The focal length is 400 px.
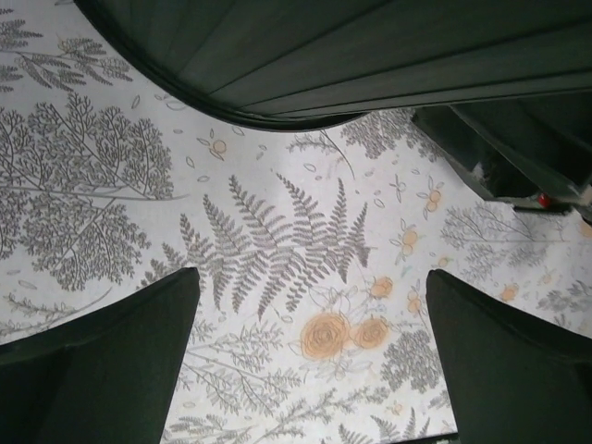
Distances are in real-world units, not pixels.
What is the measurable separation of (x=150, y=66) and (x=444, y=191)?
216 mm

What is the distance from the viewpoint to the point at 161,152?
0.228 metres

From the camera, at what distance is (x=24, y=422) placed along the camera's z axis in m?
0.065

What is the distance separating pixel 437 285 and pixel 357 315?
0.577ft

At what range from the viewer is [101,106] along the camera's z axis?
0.698ft

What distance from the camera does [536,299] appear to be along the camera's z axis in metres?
0.367

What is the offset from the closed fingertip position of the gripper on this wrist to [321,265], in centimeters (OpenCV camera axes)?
(1.2, 1.0, 13.2)

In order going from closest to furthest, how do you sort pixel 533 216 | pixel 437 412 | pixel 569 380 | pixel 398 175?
pixel 569 380
pixel 398 175
pixel 533 216
pixel 437 412

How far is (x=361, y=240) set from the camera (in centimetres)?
28.6

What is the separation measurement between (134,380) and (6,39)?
0.599 ft

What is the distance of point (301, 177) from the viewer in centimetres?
25.8

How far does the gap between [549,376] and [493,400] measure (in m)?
0.027

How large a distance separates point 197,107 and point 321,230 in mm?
112

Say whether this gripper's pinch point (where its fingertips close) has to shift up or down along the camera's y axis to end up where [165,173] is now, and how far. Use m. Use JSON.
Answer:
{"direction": "up", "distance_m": 0.048}

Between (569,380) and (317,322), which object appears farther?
(317,322)

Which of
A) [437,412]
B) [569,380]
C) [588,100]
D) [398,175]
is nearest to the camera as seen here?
[569,380]

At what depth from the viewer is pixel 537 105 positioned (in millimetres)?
197

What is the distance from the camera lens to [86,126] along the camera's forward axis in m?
0.213

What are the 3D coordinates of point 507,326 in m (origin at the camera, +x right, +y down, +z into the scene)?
(0.049, 0.024, 0.088)

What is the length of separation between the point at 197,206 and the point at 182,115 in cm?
5.3

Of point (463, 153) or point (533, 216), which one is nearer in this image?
point (463, 153)

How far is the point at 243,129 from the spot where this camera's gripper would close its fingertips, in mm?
123

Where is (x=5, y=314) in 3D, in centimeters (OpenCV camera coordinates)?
(-16.0, 5.1, 22.6)

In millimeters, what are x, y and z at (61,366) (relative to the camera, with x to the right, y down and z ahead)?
(-42, 26, 74)

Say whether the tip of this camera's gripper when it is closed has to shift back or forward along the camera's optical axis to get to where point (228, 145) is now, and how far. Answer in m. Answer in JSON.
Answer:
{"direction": "forward", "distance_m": 0.090}

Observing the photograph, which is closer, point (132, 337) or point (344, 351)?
point (132, 337)

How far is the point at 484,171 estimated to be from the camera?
0.838 feet
